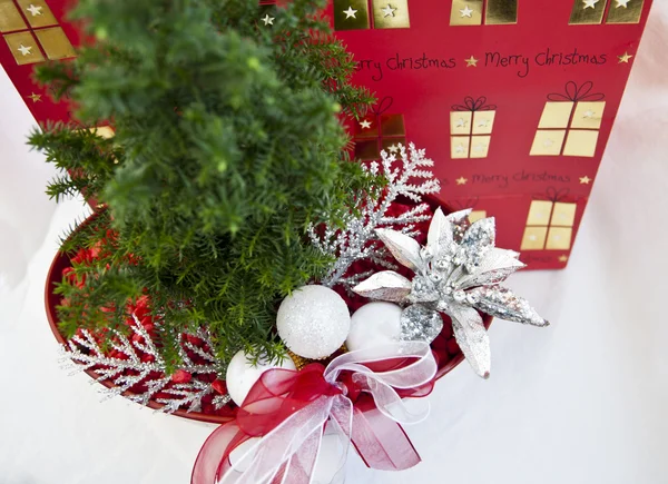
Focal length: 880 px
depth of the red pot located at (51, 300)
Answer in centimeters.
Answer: 62.0cm or so.
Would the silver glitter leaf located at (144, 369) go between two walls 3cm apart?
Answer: no
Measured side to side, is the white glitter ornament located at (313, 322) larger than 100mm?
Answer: no
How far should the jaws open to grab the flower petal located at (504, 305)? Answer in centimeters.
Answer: Best guess: 1.9cm.
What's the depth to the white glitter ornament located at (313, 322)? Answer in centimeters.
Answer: The camera is 53.2cm from the white glitter ornament located at (313, 322).
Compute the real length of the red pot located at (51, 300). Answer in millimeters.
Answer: I'd guess 284mm.
